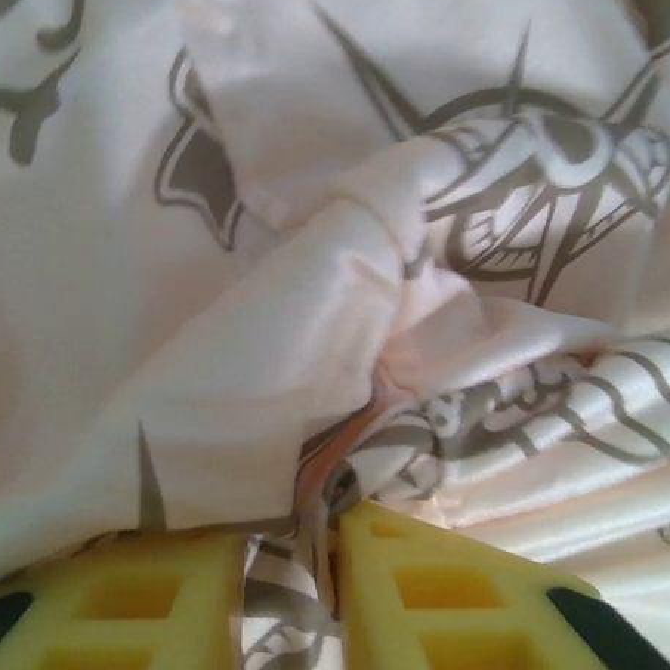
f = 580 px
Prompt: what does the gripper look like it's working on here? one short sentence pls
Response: It seems to be gripping or handling a piece of crumpled patterned fabric.

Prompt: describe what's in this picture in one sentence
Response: Two yellow gripper fingers with rectangular cutouts are up against a wrinkled, pale, shiny cloth printed with grey designs, including a compass-like star.

Prompt: In the tool frame, where vertically is the spot at x=284, y=330 compared with the gripper's line of pointing, in millimeters?
Response: up 37

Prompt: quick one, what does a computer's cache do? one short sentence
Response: It keeps frequently used data in fast storage so it can be accessed more quickly.

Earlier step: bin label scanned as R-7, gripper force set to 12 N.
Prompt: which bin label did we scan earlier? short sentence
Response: The bin label scanned earlier was R-7.

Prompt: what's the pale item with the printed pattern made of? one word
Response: Fabric

